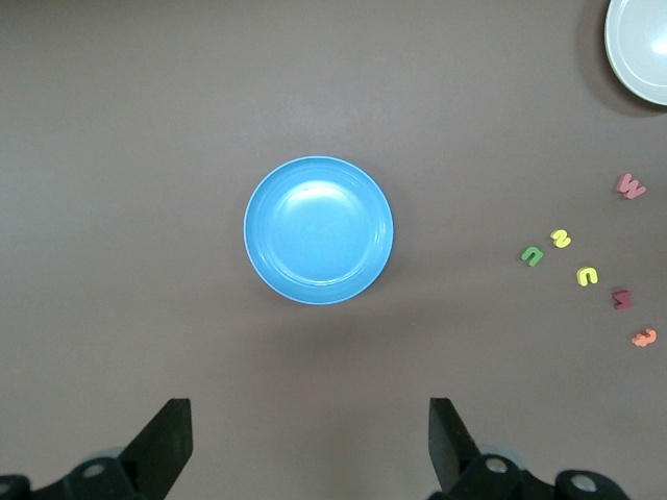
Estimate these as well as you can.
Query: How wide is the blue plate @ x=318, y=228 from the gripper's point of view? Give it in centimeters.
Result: Around 19.5 cm, I'd say.
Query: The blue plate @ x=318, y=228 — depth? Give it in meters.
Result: The camera is 0.549 m from the blue plate @ x=318, y=228.
